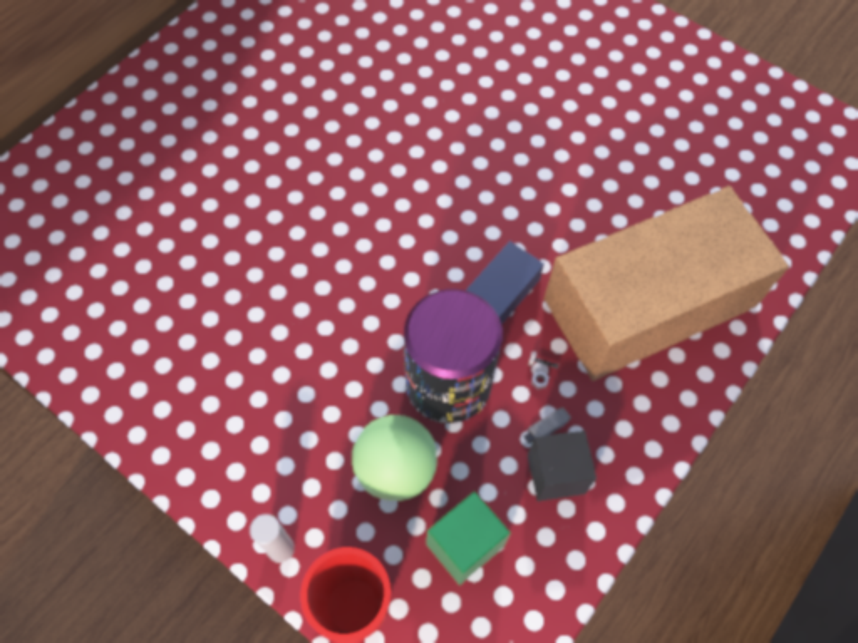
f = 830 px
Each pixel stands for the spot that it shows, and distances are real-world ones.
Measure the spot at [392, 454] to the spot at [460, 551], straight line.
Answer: 8.6 cm
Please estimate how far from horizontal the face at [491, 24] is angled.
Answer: 0 deg
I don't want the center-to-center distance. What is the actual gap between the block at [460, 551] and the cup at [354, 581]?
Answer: 4.3 cm
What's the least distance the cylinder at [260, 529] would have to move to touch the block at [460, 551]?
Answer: 10.4 cm
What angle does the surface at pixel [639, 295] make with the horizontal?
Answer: 0 deg
